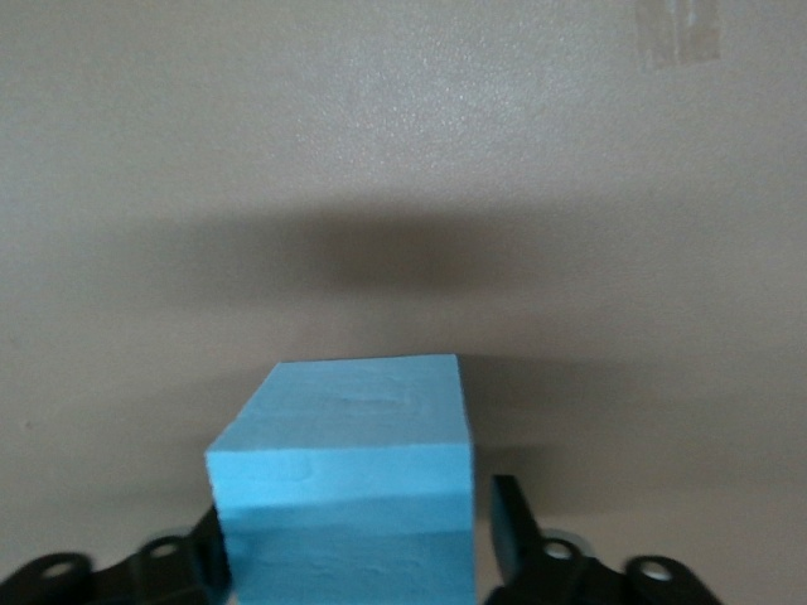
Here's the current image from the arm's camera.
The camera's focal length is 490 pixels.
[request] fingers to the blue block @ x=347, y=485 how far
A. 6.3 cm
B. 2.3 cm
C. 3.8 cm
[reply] A.
